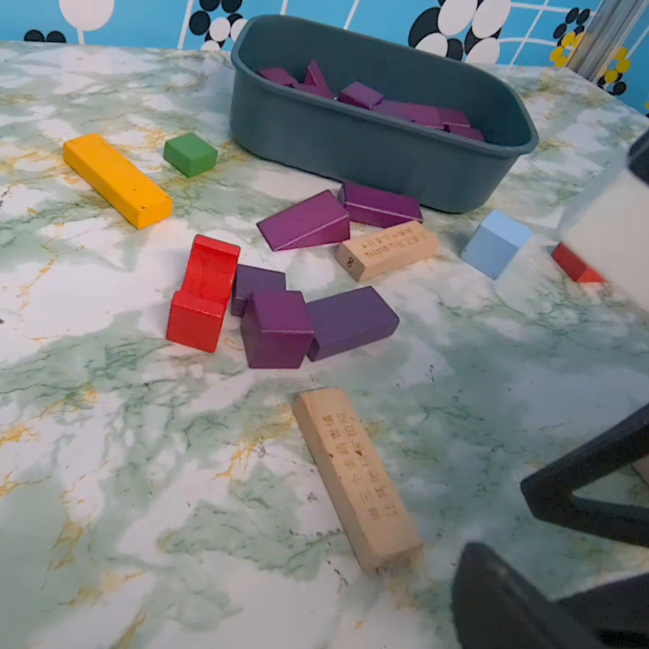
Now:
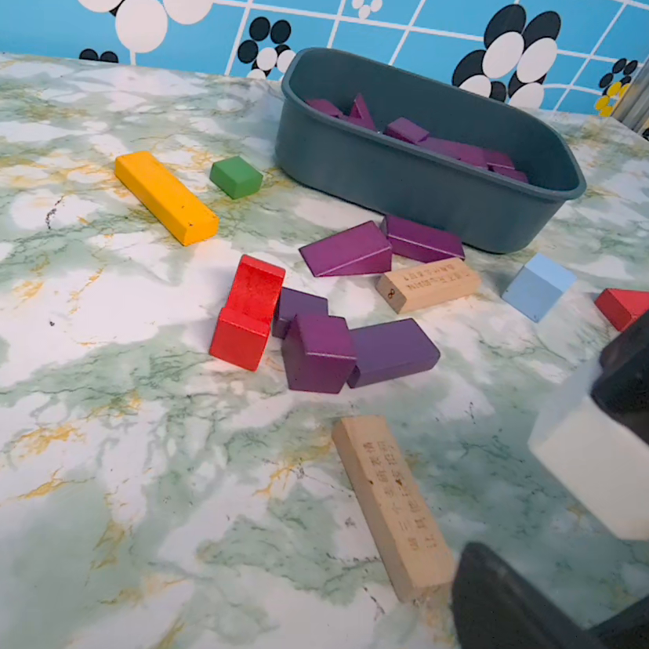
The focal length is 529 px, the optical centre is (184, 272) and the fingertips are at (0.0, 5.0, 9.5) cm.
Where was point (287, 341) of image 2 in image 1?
[245, 319]
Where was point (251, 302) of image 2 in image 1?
[206, 283]
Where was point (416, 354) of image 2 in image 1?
[375, 322]
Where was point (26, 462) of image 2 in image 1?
out of view
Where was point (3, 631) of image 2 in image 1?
out of view
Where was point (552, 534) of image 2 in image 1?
[512, 489]
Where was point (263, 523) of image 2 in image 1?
[225, 506]
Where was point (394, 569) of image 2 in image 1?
[356, 539]
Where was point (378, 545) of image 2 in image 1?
[340, 517]
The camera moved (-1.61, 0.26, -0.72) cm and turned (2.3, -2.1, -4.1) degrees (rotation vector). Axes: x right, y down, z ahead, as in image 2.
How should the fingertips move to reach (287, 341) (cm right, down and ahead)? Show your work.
Match in image 1: (245, 319)
Lens distortion: small
With the camera's turn undone = (245, 319) rotated by (-2.3, 2.1, 4.1) degrees = (261, 346)
Shift in x = 261 − 287 = -26 px
Pixels from centre = 261 − 184 = 77 px
Depth = (focal length × move right − pixels from centre × move ahead) ÷ shift = (529 × (-1.61) − 77 × (-0.72)) ÷ (-26) = (-851.69 − (-55.44)) ÷ (-26) = -796.25 ÷ (-26) = 30.6 cm
Right of the camera ≈ 6.0 cm
Down from the camera ≈ 3.8 cm
Offset = (right, down, depth) − fingertips = (6.0, 3.8, 30.6) − (0.0, 5.0, 9.5) = (6.0, -1.2, 21.1) cm
Between the fingers? no
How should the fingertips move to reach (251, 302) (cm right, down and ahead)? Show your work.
Match in image 1: (206, 283)
Lens distortion: small
With the camera's turn undone = (206, 283) rotated by (-2.3, 2.1, 4.1) degrees = (224, 307)
Shift in x = 224 − 251 = -27 px
Pixels from centre = 224 − 184 = 40 px
Depth = (focal length × move right − pixels from centre × move ahead) ÷ shift = (529 × (-1.61) − 40 × (-0.72)) ÷ (-27) = (-851.69 − (-28.8)) ÷ (-27) = -822.89 ÷ (-27) = 30.5 cm
Right of the camera = (x − centre x) × depth ÷ focal length = (251 − 184) × 30.5 ÷ 529 = 3.9 cm
Down from the camera = (y − centre y) × depth ÷ focal length = (302 − 272) × 30.5 ÷ 529 = 1.7 cm
Offset = (right, down, depth) − fingertips = (3.9, 1.7, 30.5) − (0.0, 5.0, 9.5) = (3.9, -3.3, 21.0) cm
Between the fingers? no
